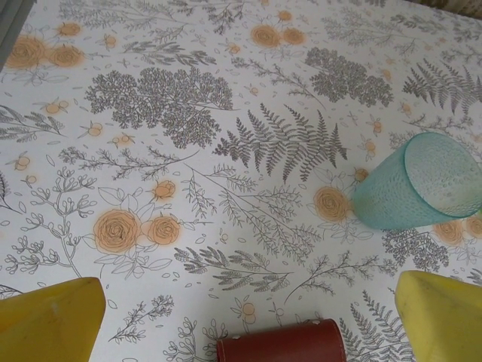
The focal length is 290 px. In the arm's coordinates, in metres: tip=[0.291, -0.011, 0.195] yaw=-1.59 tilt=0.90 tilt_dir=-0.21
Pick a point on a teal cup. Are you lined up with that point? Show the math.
Teal cup: at (427, 184)
Where the gripper would land, going straight down: (202, 305)
Offset right in the picture ≈ 0.205 m
Offset up in the picture ≈ 0.104 m
Picture right, in the arm's axes = (cos(yaw), sin(yaw)) = (cos(-1.59), sin(-1.59)) = (-0.019, -1.000)
Picture up, in the arm's axes = (-sin(yaw), cos(yaw)) = (1.000, -0.019)
Move = offset right * picture right + offset up * picture up = 0.205 * (-0.019, -1.000) + 0.104 * (1.000, -0.019) = (0.100, -0.207) m
Target = tip + move = (0.291, -0.011) + (0.100, -0.207) = (0.391, -0.218) m
Distance to move = sqrt(0.100^2 + (-0.207)^2) = 0.230 m
Lined up (within 0.02 m)? 0.230 >= 0.02, so no
